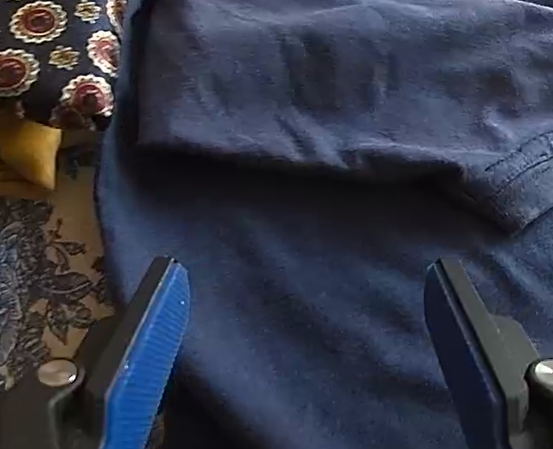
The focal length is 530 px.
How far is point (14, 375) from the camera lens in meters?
0.132

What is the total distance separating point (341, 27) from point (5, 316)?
0.155m

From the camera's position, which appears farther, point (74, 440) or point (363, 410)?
point (363, 410)

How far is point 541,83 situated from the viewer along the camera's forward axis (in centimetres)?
19.1

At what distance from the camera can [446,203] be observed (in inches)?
6.29

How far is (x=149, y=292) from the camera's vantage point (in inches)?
4.03

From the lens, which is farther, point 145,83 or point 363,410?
point 145,83

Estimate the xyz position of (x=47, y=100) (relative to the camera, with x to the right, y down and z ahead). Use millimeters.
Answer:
(-58, -29, 121)

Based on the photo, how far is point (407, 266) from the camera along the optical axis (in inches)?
5.77

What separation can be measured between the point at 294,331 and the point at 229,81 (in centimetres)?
8.8

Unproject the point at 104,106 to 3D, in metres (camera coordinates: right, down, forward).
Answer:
(-0.045, -0.029, 0.128)

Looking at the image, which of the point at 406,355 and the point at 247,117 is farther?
the point at 247,117

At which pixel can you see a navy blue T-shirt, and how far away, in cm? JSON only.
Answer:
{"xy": [443, 81], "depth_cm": 18.6}

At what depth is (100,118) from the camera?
130mm

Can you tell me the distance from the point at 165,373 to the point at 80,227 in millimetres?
77

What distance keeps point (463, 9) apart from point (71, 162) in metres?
0.175

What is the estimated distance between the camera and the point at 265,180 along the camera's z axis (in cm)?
16.6

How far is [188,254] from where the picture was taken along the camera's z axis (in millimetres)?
152
